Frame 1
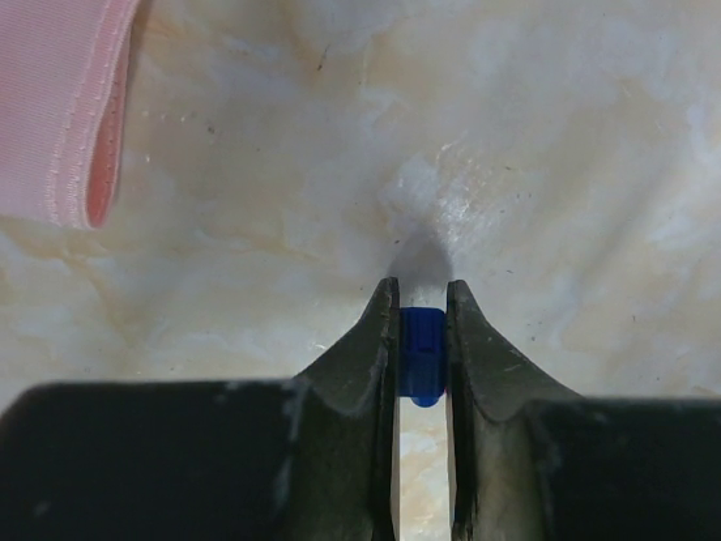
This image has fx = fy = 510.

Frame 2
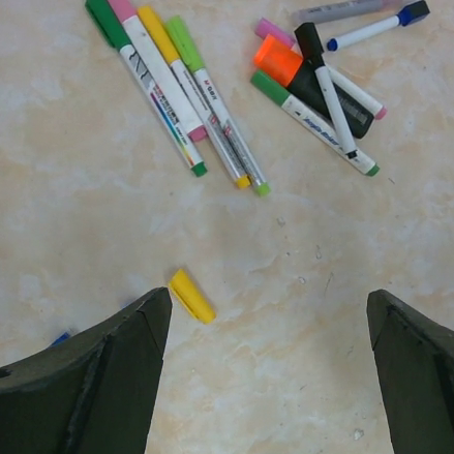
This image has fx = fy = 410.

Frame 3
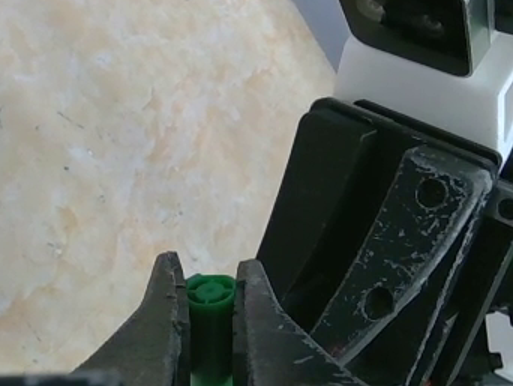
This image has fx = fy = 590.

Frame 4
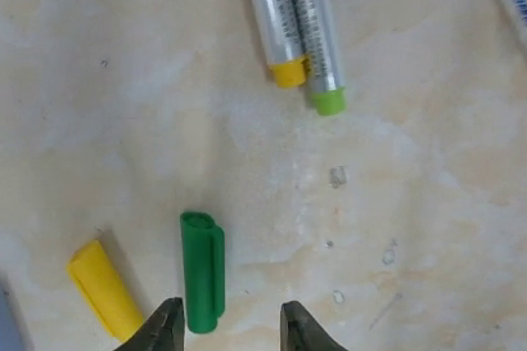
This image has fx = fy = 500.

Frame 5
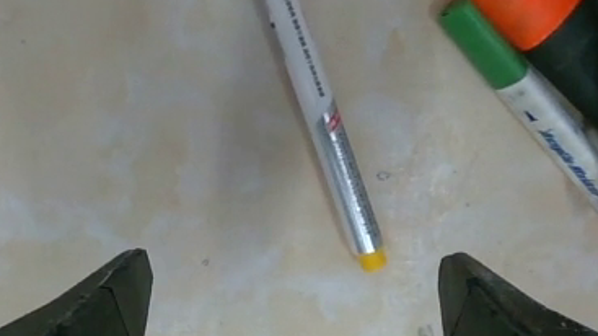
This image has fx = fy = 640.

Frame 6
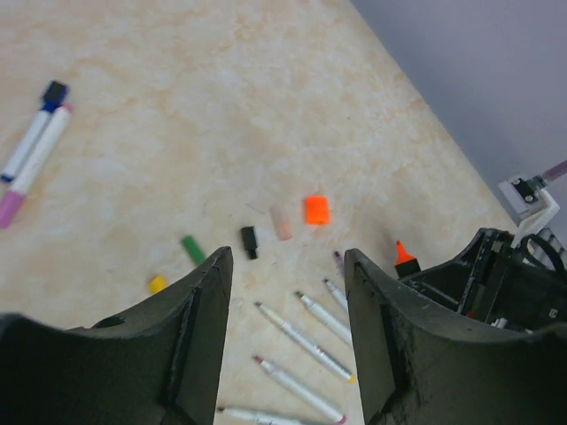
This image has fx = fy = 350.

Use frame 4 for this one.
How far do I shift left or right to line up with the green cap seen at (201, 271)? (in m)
0.011 metres to the left.
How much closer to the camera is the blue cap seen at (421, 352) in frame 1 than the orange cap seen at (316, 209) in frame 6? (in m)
0.276 metres.
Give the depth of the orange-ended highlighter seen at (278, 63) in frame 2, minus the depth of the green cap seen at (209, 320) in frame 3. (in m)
0.197 metres.
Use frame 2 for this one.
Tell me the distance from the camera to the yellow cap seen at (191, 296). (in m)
Approximately 0.275 metres.
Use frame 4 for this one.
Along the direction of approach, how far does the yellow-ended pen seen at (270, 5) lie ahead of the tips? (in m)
Approximately 0.060 metres.
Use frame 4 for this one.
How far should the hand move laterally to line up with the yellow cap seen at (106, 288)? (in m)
0.041 metres to the left.
